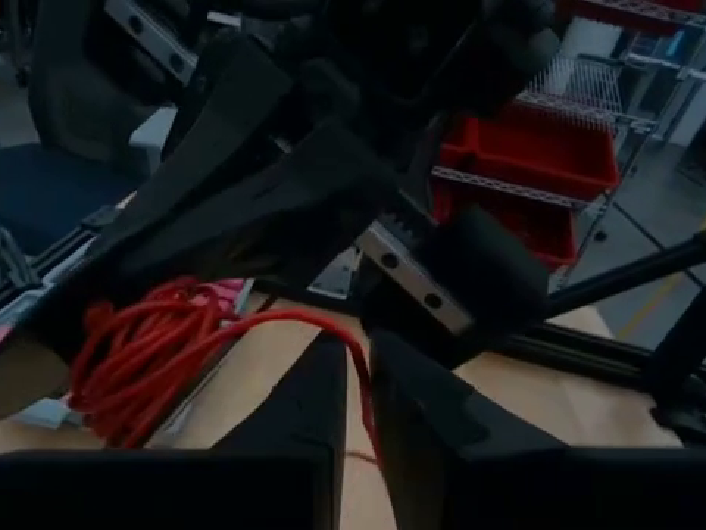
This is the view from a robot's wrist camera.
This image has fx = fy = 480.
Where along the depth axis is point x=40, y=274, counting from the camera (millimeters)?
478 mm
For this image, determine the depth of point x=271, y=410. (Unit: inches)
2.6 in
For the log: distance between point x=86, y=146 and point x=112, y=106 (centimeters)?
15.2 cm
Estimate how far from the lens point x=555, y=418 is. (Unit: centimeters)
53.2 cm
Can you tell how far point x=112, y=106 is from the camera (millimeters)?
1344 mm
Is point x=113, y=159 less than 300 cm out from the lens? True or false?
True
